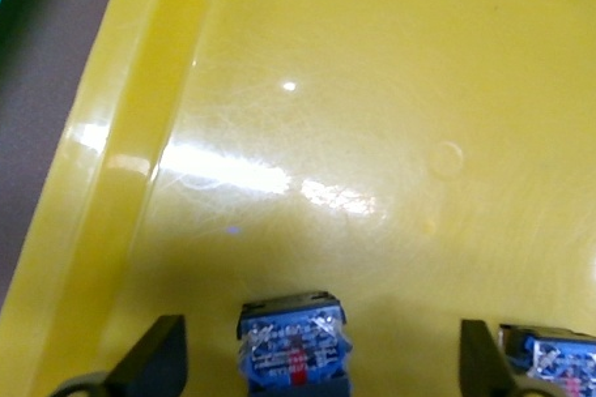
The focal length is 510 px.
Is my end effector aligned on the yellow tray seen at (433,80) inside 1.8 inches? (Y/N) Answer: N.
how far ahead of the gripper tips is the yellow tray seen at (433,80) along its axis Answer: 59 millimeters.
